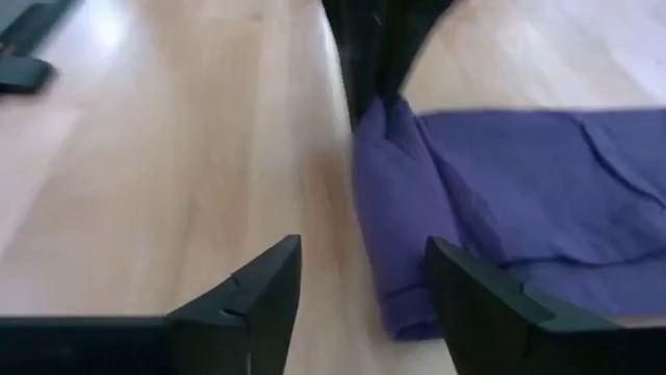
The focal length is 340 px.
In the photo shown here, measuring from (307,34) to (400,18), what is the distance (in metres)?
0.134

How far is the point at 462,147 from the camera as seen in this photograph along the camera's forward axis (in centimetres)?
19.0

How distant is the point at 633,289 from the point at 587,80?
16.6 centimetres

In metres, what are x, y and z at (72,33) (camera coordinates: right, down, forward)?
(-0.179, -0.106, 0.229)

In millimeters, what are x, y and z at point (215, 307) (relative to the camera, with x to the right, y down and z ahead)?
(-21, 21, 61)

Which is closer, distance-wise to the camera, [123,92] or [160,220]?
[160,220]

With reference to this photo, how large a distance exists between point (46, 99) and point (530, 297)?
0.246 metres

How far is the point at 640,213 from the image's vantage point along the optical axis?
167 mm

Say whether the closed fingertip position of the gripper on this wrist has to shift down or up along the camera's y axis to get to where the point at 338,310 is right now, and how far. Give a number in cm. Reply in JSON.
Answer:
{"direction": "down", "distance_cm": 2.8}

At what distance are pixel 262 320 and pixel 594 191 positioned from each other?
18.9 centimetres

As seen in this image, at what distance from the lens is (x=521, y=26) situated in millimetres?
287

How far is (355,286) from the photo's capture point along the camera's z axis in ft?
0.450

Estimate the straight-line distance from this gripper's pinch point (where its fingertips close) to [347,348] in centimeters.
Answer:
4.2

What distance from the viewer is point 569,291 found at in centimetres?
14.2

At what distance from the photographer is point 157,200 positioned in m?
0.155

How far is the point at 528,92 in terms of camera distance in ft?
0.752

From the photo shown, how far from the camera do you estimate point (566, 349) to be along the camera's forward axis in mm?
51

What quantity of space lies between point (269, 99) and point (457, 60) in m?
0.142

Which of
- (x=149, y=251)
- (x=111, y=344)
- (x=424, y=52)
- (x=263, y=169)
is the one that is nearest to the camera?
(x=111, y=344)

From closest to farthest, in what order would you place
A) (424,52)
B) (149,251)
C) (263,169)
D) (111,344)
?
(111,344)
(149,251)
(263,169)
(424,52)

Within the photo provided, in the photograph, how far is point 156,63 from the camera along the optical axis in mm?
217

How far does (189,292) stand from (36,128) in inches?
5.11

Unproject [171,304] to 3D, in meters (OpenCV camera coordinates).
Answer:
(-0.061, 0.044, 0.127)

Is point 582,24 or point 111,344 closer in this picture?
point 111,344

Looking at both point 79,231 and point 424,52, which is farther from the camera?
point 424,52

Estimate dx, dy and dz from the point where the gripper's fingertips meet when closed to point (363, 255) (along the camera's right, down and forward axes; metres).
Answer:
(0.002, 0.010, 0.037)

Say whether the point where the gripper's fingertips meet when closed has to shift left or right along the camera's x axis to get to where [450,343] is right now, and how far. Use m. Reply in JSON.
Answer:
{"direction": "right", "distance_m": 0.020}
